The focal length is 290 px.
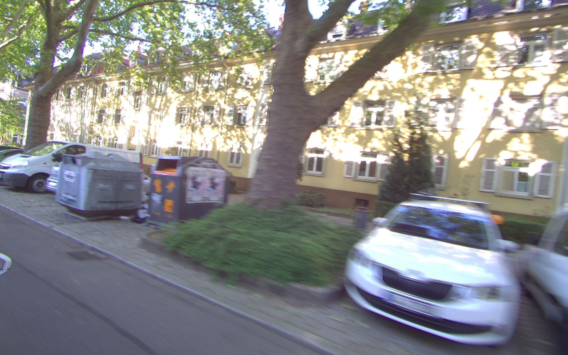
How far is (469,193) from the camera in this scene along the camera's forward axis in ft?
41.8

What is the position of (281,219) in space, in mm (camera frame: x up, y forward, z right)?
(-625, 5661, -75)

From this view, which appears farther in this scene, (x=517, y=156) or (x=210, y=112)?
(x=210, y=112)

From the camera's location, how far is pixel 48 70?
491 inches

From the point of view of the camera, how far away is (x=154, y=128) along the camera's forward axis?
27897 millimetres

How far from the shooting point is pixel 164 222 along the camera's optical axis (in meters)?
6.89

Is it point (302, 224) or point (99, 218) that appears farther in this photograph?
point (99, 218)

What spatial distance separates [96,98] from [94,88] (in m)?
1.24

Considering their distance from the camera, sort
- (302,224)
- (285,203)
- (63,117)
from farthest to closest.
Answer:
1. (63,117)
2. (285,203)
3. (302,224)

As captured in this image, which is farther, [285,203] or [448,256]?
[285,203]

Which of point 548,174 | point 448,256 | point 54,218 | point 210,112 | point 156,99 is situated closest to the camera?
point 448,256

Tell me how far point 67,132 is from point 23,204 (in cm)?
3572

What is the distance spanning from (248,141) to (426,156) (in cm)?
1275

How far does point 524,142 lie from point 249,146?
16007 millimetres

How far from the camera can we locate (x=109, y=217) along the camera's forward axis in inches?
296

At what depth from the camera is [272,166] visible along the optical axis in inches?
238

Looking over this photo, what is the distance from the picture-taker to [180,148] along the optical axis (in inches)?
1029

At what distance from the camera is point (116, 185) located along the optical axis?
7.41m

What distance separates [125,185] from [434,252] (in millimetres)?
7276

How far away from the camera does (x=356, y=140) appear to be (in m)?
17.5

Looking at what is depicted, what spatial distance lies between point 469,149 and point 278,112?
40.9 ft

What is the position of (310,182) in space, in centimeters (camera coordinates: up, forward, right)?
(18, 1898, 161)

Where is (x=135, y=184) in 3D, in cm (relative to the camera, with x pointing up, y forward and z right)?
(4, 785, -403)
